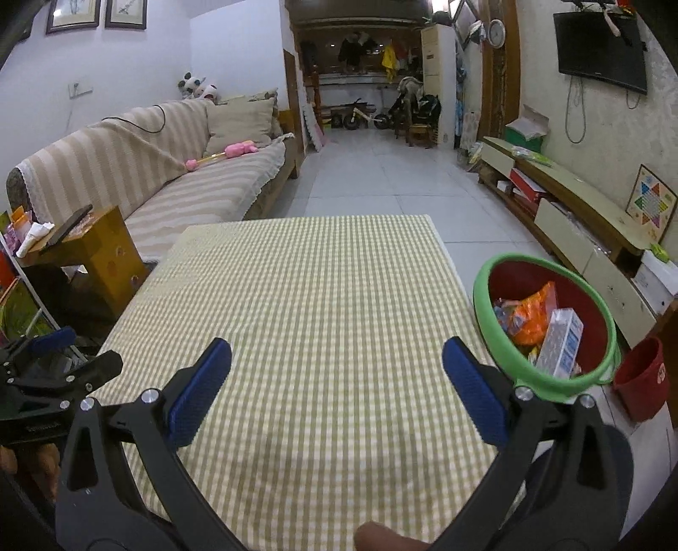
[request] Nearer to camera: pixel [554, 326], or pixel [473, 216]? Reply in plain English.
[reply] For pixel [554, 326] versus pixel [473, 216], closer to the camera is pixel [554, 326].
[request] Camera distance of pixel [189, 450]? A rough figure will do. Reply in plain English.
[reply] The z-distance from the camera to pixel [189, 450] is 7 inches.
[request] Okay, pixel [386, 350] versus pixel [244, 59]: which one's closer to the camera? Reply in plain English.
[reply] Pixel [386, 350] and pixel [244, 59] differ in depth, and the closer of them is pixel [386, 350].
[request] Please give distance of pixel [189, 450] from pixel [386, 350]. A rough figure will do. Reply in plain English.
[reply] Pixel [189, 450] and pixel [386, 350] sit about 10 inches from each other.
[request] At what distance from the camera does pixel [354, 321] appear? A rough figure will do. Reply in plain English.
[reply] The photo places pixel [354, 321] at a depth of 12 inches.
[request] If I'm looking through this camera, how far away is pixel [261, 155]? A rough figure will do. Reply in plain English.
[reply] The camera depth at pixel [261, 155] is 53 inches.
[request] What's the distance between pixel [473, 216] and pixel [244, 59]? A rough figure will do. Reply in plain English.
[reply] The distance separating pixel [473, 216] and pixel [244, 59] is roughly 84 inches.
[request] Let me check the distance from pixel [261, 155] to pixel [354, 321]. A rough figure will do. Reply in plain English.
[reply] In the real scene, pixel [261, 155] and pixel [354, 321] are separated by 52 inches, point to point.
